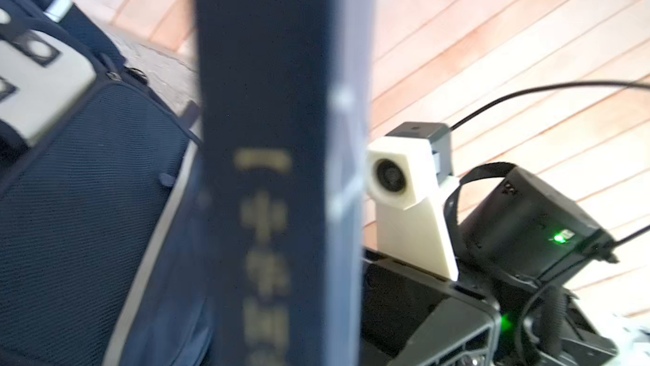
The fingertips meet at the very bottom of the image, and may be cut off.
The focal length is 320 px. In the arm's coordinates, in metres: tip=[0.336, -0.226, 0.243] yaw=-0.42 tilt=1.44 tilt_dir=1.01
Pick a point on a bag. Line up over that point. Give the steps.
Bag: pixel (29, 314)
Spot straight below the gripper: below the picture
Offset right in the picture: about -0.044 m
Offset up in the picture: about 0.056 m
Picture right, in the arm's axes = (cos(yaw), sin(yaw)) = (cos(-0.42), sin(-0.42)) = (0.913, -0.408)
Picture up, in the arm's axes = (-sin(yaw), cos(yaw)) = (0.408, 0.913)
Move = offset right * picture right + offset up * picture up = -0.044 * (0.913, -0.408) + 0.056 * (0.408, 0.913) = (-0.017, 0.069) m
Target = tip + move = (0.336, -0.226) + (-0.017, 0.069) = (0.319, -0.157) m
Distance to move = sqrt((-0.017)^2 + 0.069^2) = 0.071 m
Lined up to begin with (within 0.02 m)? 0.071 >= 0.02, so no
